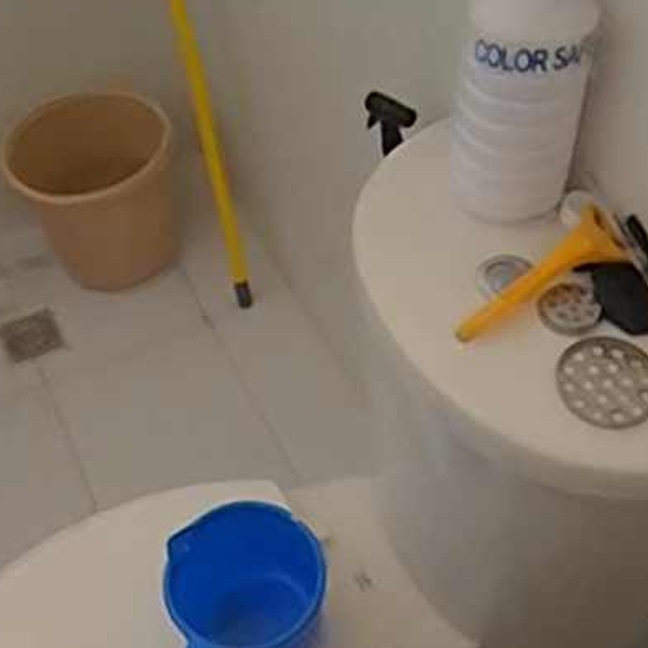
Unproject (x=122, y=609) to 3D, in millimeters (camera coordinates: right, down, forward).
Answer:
(-207, 293, 1012)

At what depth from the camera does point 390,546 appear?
41.07 inches

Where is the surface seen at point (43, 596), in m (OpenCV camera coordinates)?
(-0.292, 0.284, 1.028)

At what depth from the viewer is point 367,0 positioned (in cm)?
139.0

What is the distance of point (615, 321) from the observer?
2.401ft

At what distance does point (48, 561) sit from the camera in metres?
1.032

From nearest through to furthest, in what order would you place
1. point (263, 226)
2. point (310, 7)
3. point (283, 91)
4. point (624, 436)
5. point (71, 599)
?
1. point (624, 436)
2. point (71, 599)
3. point (310, 7)
4. point (283, 91)
5. point (263, 226)

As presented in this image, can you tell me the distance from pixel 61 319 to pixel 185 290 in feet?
0.748

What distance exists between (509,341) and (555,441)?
8.0 cm

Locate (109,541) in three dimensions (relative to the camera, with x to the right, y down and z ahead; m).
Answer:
(-0.221, 0.224, 1.016)

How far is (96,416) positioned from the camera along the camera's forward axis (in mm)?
1831

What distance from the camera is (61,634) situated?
1.020m

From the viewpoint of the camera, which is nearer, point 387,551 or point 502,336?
point 502,336

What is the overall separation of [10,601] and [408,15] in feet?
3.036

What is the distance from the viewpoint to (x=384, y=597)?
1.023 meters

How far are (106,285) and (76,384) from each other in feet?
0.625

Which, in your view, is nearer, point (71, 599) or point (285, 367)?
point (71, 599)

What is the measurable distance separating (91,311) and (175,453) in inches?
11.94

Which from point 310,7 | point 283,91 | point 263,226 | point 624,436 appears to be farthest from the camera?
point 263,226

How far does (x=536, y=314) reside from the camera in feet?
2.356

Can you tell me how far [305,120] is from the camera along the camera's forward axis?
1.613 meters

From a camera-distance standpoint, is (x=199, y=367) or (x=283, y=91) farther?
(x=199, y=367)

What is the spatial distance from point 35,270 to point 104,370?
8.78 inches
